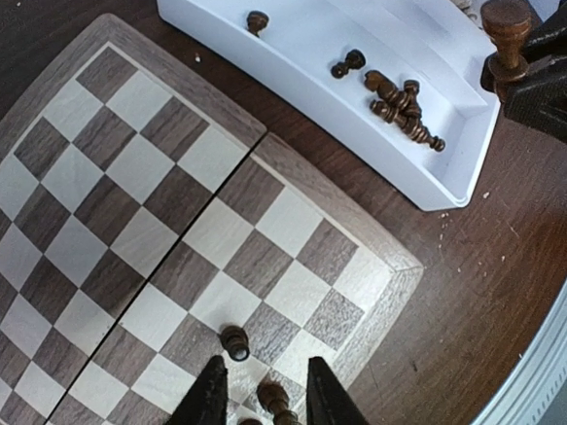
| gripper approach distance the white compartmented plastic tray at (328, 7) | 224 millimeters. |
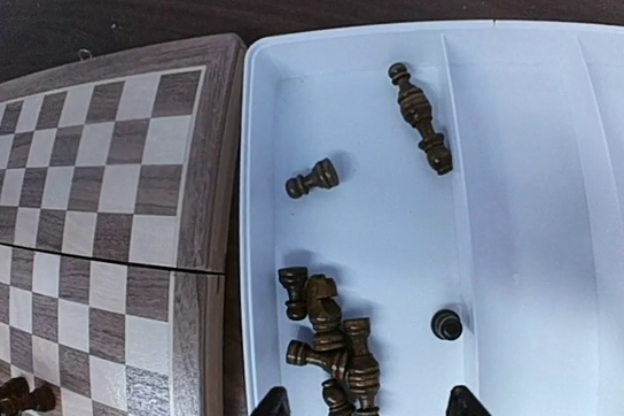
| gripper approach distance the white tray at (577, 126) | 142 millimeters. |
